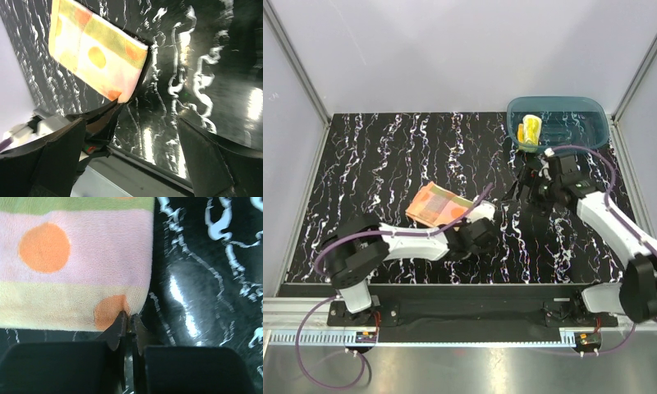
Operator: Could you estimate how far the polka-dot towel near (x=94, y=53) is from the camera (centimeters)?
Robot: 30.4 cm
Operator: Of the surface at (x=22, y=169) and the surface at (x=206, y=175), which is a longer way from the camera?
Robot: The surface at (x=206, y=175)
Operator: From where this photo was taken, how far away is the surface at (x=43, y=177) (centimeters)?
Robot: 7.8 cm
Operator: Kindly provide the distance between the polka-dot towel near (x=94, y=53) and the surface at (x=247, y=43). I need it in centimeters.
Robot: 23.8 cm
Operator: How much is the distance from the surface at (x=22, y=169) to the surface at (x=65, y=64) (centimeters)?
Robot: 34.7 cm
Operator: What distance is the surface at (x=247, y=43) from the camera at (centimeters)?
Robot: 17.0 cm
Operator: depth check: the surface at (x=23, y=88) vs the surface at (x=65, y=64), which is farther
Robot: The surface at (x=23, y=88)
